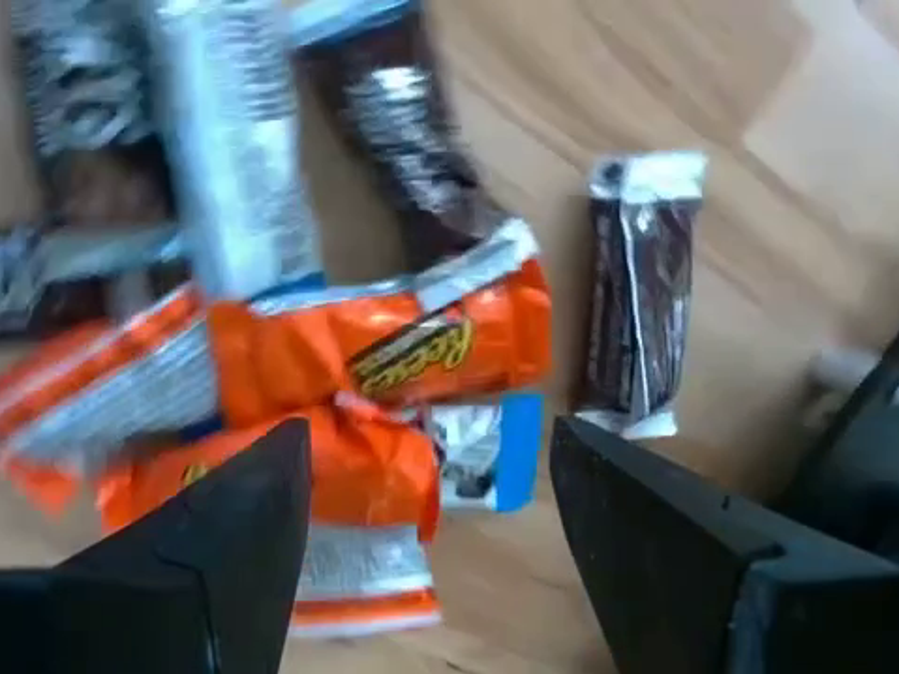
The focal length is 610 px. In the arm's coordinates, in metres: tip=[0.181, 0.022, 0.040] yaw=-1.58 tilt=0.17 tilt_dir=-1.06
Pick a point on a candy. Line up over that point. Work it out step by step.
Candy: pixel (335, 376)
Going straight down, the gripper lands at: (405, 374)
Offset right in the picture ≈ -0.017 m
Offset up in the picture ≈ 0.002 m
Picture right, in the arm's axes = (cos(yaw), sin(yaw)) = (cos(-1.58), sin(-1.58)) = (-0.009, -1.000)
Picture up, in the arm's axes = (-sin(yaw), cos(yaw)) = (1.000, -0.009)
Move = offset right · picture right + offset up · picture up = -0.017 · (-0.009, -1.000) + 0.002 · (1.000, -0.009) = (0.002, 0.017) m
Goal = tip + move = (0.181, 0.022) + (0.002, 0.017) = (0.183, 0.039) m
Length of the move = √(0.002² + 0.017²) = 0.017 m
Already lined up (within 0.02 m)? 0.017 < 0.02, so yes
